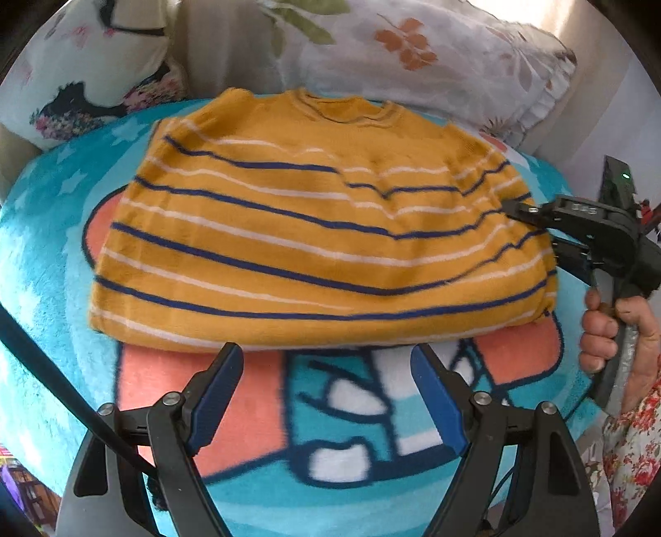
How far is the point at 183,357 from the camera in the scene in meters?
0.135

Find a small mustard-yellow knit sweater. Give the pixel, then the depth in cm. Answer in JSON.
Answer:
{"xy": [313, 223], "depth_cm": 15.9}

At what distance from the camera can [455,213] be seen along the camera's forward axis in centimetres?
18.5

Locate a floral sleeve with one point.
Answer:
(635,454)

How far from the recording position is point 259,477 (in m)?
0.112

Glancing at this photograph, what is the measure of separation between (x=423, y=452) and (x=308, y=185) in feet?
0.642

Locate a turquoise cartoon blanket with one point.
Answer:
(49, 264)

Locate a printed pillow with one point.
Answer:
[83, 74]

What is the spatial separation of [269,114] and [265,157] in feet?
0.212

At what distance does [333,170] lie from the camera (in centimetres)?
16.6

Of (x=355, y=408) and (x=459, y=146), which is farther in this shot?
(x=459, y=146)

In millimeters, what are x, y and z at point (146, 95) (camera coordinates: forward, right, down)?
(205, -241, -241)

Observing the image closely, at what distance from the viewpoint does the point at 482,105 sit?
0.264m

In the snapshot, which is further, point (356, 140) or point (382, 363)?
point (356, 140)

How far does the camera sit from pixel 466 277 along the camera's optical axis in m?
0.156

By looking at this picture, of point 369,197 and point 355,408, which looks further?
point 369,197

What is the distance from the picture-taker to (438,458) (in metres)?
0.128

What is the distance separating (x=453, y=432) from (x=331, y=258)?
117 mm

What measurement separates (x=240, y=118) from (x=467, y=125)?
0.343 metres

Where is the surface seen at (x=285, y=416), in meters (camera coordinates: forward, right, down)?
(0.132, -0.025, 0.082)

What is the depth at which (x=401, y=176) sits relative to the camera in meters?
0.181

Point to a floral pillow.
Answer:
(413, 53)
